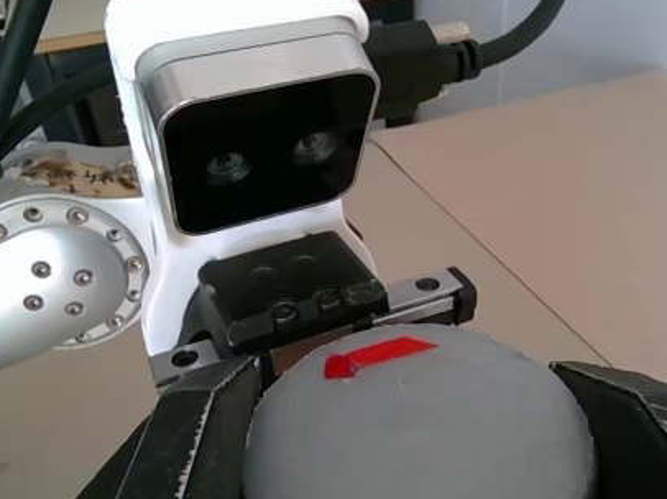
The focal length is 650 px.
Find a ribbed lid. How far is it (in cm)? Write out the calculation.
Position in the image: (418, 475)
Edges: (245, 481), (592, 481)
Size in pixels = 592 - 245 = 347 px
True size ≈ 4.3 cm
Distance from the camera = focal length · true size / size in pixels = 650 · 4.3 / 347 = 8.1 cm
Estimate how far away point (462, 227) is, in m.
0.536
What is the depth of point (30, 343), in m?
0.219
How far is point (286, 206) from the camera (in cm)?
14.2
